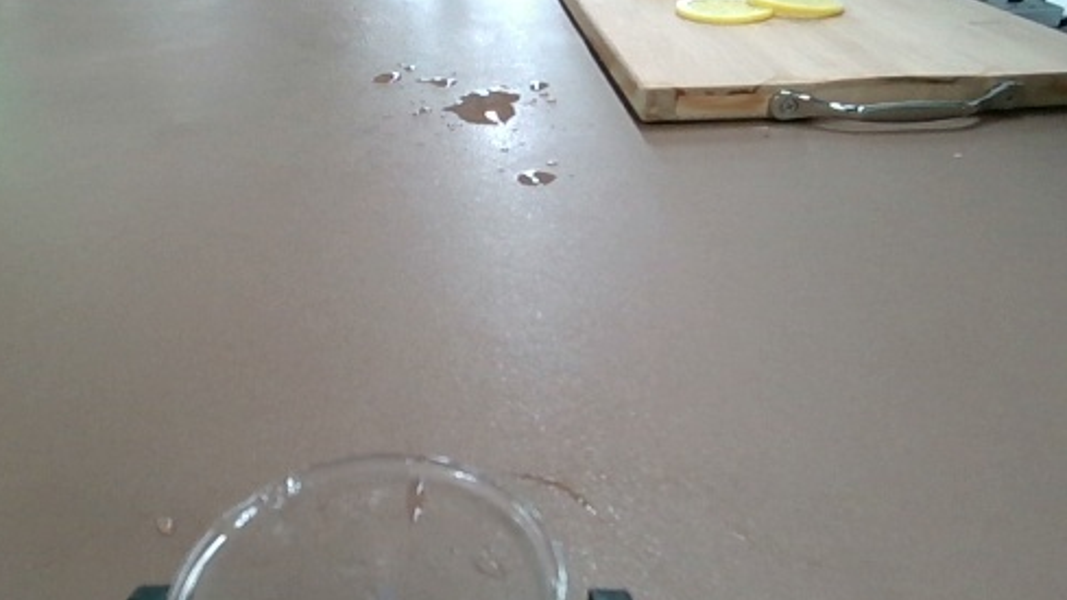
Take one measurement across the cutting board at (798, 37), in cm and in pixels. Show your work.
True size ≈ 24.9 cm
Endpoints: (589, 44), (1060, 30)
Size in pixels = √((1060 − 589)² + (44 − 30)²) = 471 px
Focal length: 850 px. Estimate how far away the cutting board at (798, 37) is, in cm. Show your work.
Distance = focal length × true size / size in pixels = 850 × 24.9 / 471 = 44.9 cm
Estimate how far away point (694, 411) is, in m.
0.218
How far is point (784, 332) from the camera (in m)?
0.247
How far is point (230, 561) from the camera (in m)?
0.138
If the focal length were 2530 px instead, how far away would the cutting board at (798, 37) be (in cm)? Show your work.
Distance = focal length × true size / size in pixels = 2530 × 24.9 / 471 = 133.8 cm
